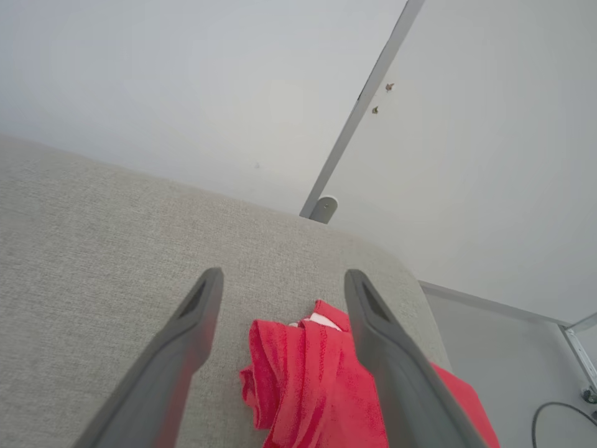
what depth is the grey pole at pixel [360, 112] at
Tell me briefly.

About 0.481 m from the camera.

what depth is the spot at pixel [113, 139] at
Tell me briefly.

About 0.457 m from the camera.

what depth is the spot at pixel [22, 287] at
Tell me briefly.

About 0.189 m from the camera.

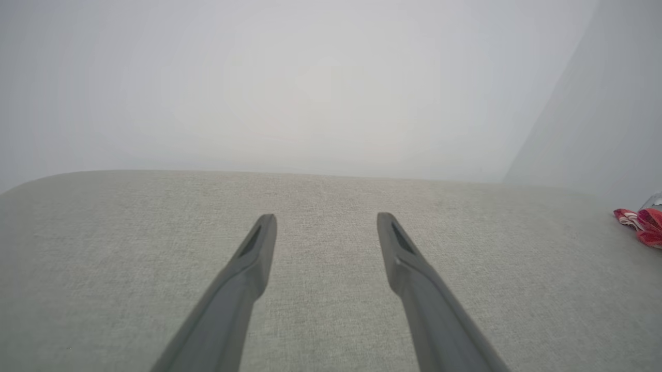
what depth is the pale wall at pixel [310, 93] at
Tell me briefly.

About 0.512 m from the camera.

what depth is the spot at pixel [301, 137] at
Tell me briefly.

About 0.553 m from the camera.

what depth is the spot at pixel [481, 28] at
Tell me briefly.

About 0.510 m from the camera.

